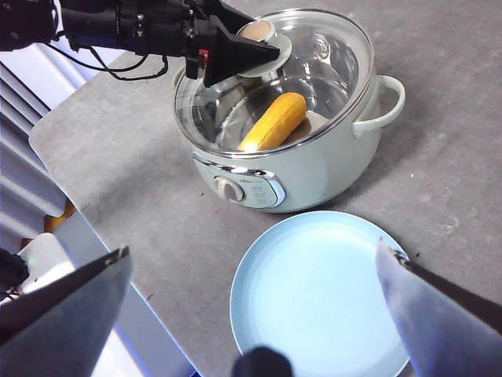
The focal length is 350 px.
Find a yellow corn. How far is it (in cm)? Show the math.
Location: (275, 121)
Endpoints: (262, 115), (287, 137)
Size in the image = sqrt((287 - 262)^2 + (137 - 115)^2) = 33 px
Actual size: about 4.3 cm
Depth = focal length * actual size / size in the image = 350 * 4.3 / 33 = 45.6 cm
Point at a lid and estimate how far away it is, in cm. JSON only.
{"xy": [330, 64], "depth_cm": 46.2}
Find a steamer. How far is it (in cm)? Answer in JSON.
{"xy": [314, 168], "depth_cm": 37.9}
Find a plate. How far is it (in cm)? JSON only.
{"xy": [314, 291], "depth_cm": 39.5}
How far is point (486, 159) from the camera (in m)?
0.43
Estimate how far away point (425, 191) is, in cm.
42.8
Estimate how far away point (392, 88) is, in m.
0.37
